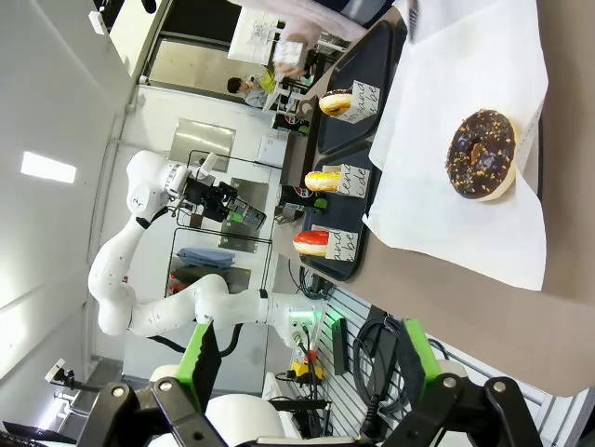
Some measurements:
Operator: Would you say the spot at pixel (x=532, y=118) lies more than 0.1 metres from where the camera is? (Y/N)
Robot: Y
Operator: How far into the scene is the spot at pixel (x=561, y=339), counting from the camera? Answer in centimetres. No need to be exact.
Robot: 19 centimetres
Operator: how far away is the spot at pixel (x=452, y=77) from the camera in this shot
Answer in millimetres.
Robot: 337 millimetres
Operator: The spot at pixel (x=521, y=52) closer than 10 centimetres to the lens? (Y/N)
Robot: N
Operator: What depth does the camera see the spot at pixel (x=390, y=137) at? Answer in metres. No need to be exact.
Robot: 0.43 metres
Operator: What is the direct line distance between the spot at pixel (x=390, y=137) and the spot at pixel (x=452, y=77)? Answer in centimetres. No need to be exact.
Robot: 12 centimetres
